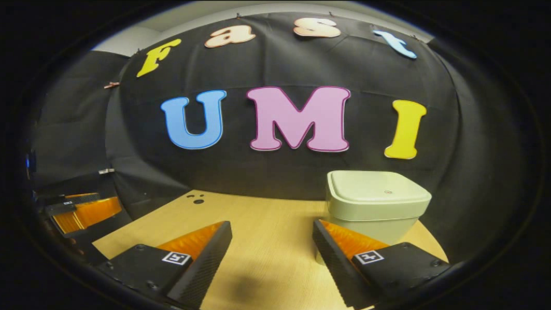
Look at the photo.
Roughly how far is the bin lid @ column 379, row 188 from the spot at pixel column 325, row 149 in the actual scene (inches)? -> The distance is about 13.4 in.
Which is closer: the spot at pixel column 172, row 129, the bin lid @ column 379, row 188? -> The bin lid @ column 379, row 188 sits closer.
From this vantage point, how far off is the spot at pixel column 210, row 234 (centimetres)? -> It's roughly 11.0 cm from the lens.
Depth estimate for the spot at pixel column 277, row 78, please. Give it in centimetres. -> The spot at pixel column 277, row 78 sits about 52.3 cm away.
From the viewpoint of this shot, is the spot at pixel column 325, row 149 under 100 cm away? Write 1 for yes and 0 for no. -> 1
